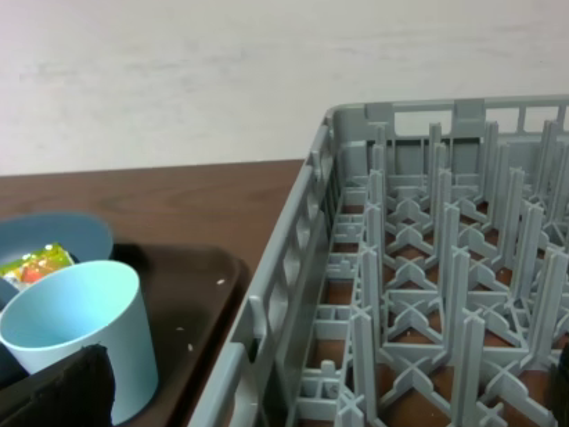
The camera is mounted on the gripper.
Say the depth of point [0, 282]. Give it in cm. About 43.9 cm
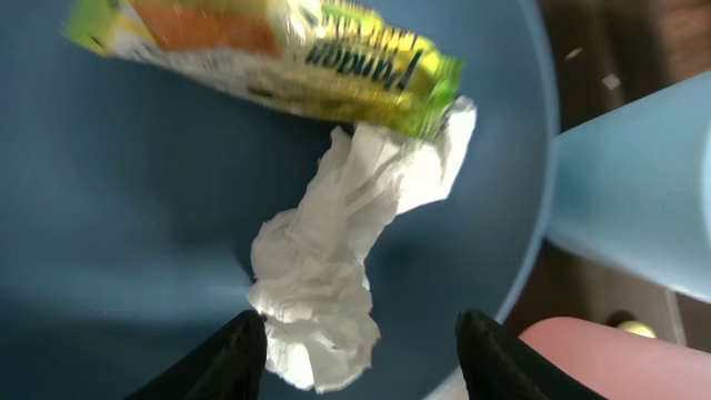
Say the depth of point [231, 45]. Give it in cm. About 12.8 cm
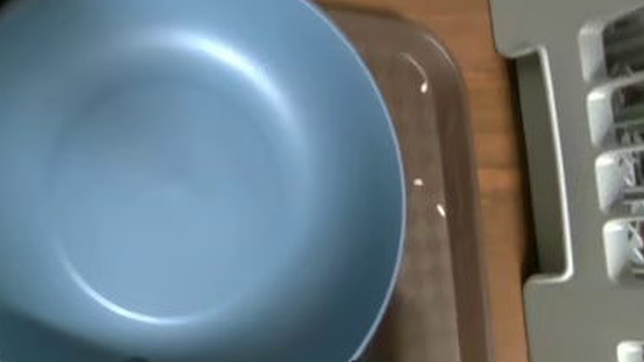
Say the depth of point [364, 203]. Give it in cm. About 28.7 cm
